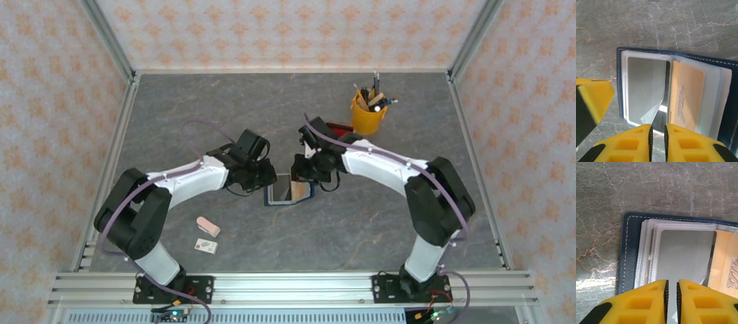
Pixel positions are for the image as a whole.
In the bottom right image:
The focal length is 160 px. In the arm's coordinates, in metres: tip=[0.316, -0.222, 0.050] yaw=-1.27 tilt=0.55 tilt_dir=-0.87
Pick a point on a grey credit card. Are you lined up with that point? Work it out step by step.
Grey credit card: pixel (685, 252)
Where the gripper would land: (654, 267)
Offset right in the picture ≈ 0.029 m
Offset up in the picture ≈ 0.006 m
Picture right, in the arm's axes = (cos(yaw), sin(yaw)) = (cos(-1.27), sin(-1.27)) = (0.296, -0.955)
Picture up, in the arm's axes = (-sin(yaw), cos(yaw)) = (0.955, 0.296)
Move = offset right × picture right + offset up × picture up = 0.029 × (0.296, -0.955) + 0.006 × (0.955, 0.296) = (0.014, -0.026) m
Goal = tip + move = (0.316, -0.222) + (0.014, -0.026) = (0.330, -0.248) m
Length of the move = √(0.014² + (-0.026)²) = 0.030 m
Lined up (within 0.02 m)? 0.030 ≥ 0.02, so no
